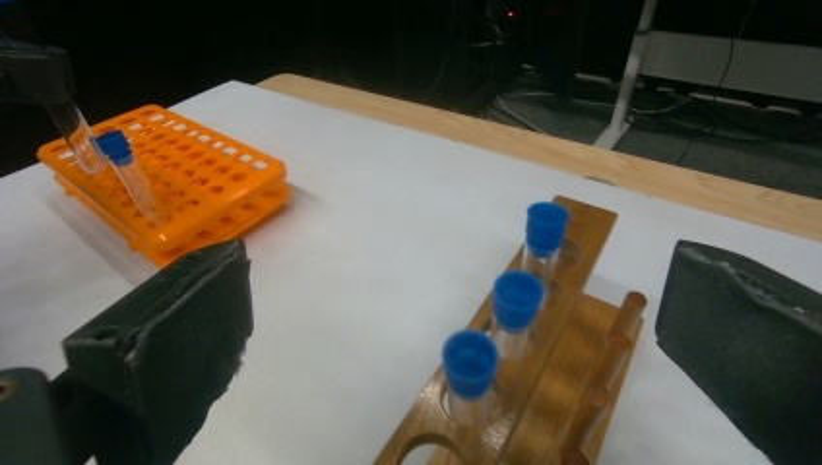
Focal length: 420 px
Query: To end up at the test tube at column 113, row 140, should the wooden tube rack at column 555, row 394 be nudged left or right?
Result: Left.
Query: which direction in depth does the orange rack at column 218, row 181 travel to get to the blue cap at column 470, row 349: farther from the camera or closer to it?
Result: Closer.
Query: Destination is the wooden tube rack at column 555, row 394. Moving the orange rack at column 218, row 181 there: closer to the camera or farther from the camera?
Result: Closer.
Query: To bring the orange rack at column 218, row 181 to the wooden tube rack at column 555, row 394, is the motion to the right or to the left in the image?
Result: Right.
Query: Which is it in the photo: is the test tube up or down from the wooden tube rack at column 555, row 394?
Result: Up.
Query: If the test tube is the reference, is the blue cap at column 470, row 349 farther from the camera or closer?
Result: Closer.
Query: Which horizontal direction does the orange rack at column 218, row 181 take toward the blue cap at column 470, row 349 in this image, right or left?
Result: Right.
